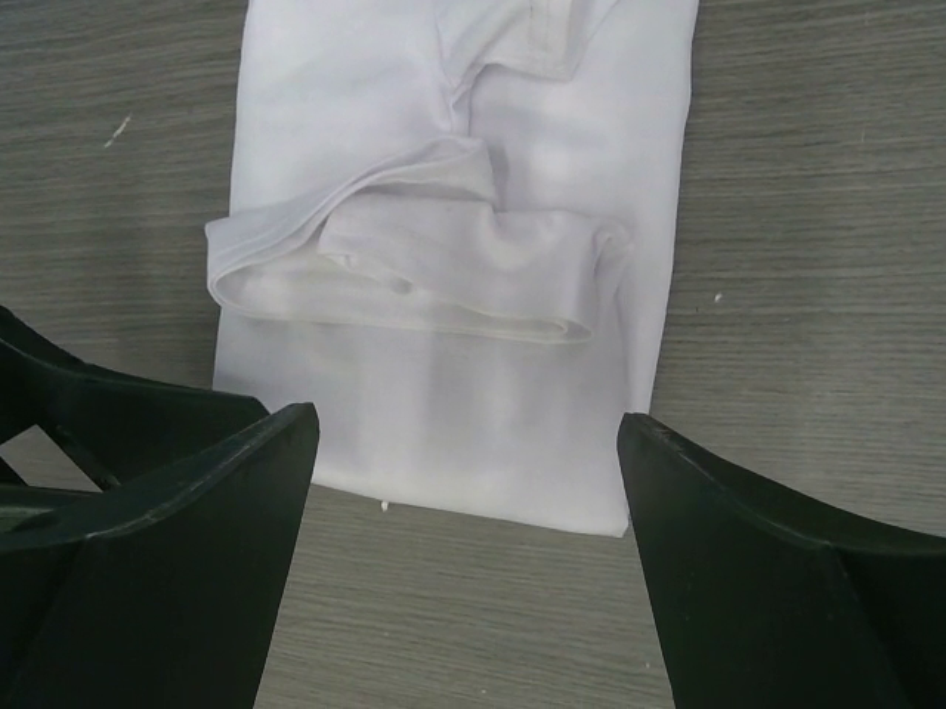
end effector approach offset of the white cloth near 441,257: 9.0 cm
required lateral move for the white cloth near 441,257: Left
